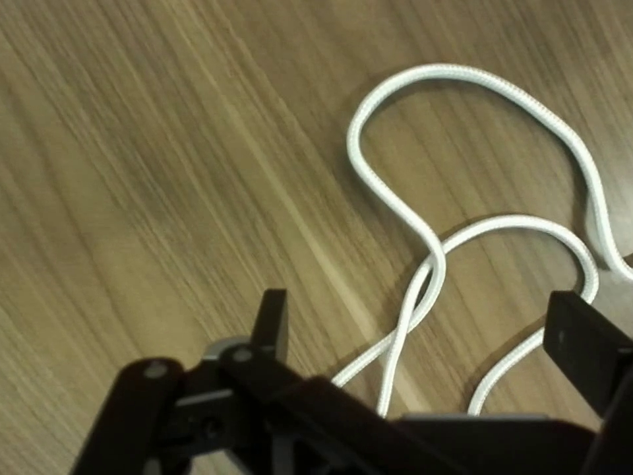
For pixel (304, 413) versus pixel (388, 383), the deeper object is pixel (388, 383).
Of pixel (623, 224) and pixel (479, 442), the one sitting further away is pixel (623, 224).
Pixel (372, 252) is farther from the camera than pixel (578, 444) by 16.2 cm.
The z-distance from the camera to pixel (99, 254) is 26.1 cm.
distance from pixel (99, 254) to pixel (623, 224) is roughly 26.8 cm
